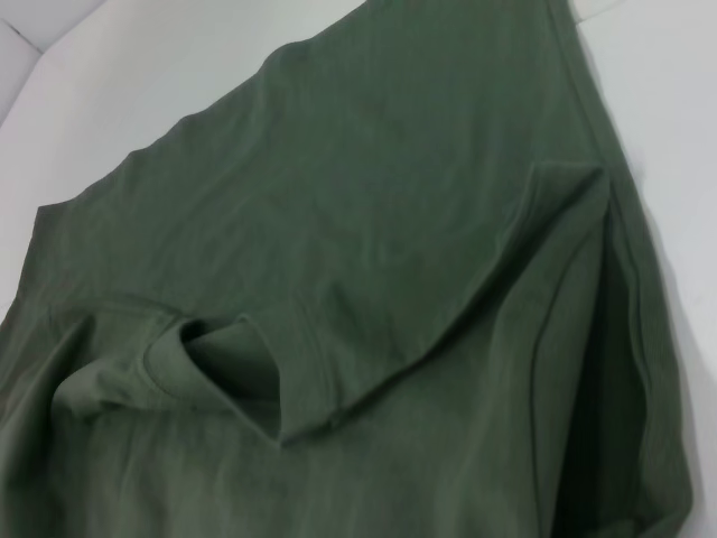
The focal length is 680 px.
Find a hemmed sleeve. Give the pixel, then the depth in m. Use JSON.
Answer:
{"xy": [292, 382], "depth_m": 0.321}

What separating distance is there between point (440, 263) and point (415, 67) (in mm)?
161

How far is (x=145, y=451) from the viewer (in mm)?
372

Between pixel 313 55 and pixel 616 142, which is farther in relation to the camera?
pixel 313 55

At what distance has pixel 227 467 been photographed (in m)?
0.323

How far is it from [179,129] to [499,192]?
37.6 centimetres

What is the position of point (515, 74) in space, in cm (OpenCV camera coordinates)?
(7.7, -10.1, 35.0)

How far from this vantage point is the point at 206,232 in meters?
0.465

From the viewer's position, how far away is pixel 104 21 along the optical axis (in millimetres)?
991

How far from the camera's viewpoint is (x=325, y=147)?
16.86 inches

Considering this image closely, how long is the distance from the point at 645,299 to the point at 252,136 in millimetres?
340

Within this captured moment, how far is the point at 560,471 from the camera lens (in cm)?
22.9

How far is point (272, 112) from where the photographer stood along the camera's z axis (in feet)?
1.652

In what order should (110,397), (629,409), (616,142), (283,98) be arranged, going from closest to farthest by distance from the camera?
(629,409) < (616,142) < (110,397) < (283,98)

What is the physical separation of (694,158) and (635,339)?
7.6 centimetres

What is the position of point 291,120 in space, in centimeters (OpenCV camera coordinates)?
(-5.1, -10.7, 47.8)

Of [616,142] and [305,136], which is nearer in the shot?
[616,142]

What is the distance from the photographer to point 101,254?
1.811ft
